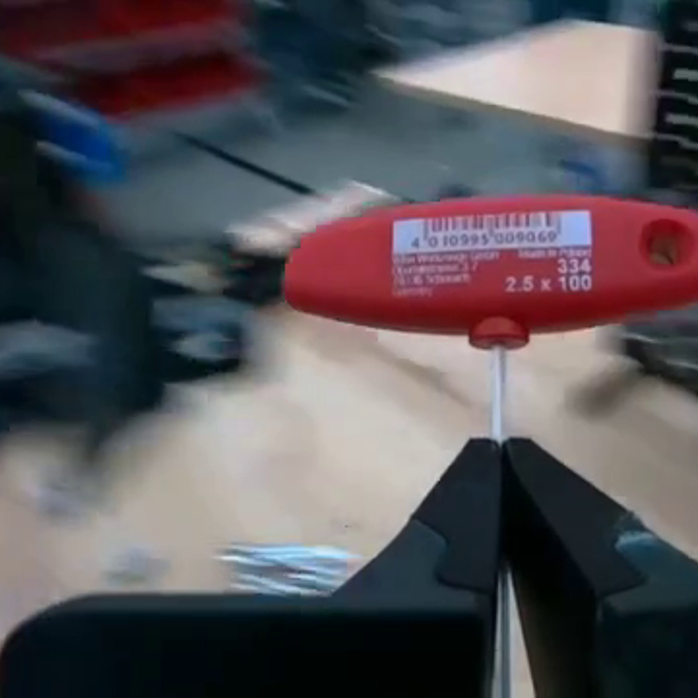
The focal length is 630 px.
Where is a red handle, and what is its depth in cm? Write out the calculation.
Position in the image: (493, 270)
Edge pixels: (508, 198), (508, 346)
Size in the image = 346 - 198 = 148 px
Actual size ≈ 2.6 cm
Depth = focal length × actual size / size in the image = 630 × 2.6 / 148 = 11.1 cm
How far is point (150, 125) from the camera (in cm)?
329.8
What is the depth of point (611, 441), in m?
0.460
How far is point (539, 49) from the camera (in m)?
1.583
